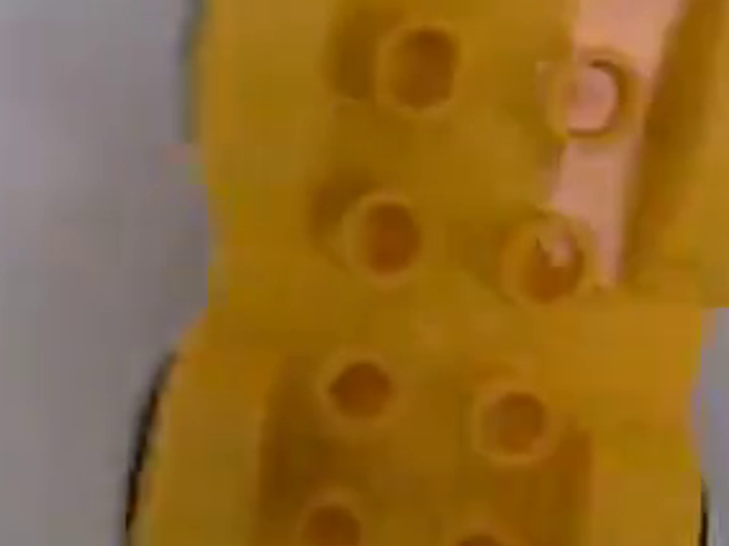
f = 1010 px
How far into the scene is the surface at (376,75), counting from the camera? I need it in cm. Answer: 9.2 cm
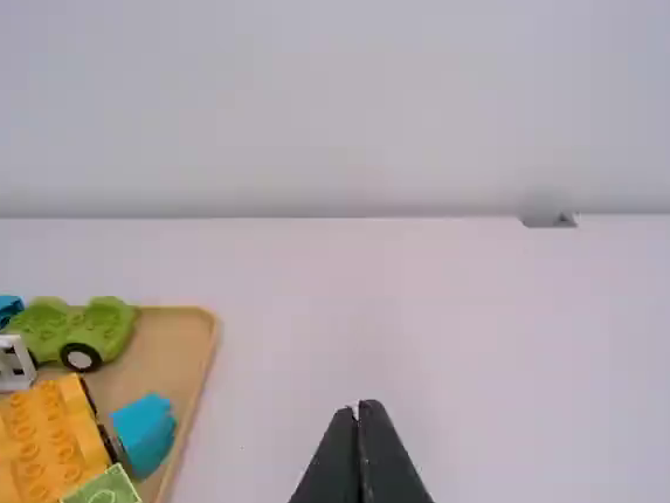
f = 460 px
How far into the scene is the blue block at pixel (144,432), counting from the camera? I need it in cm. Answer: 27.2 cm
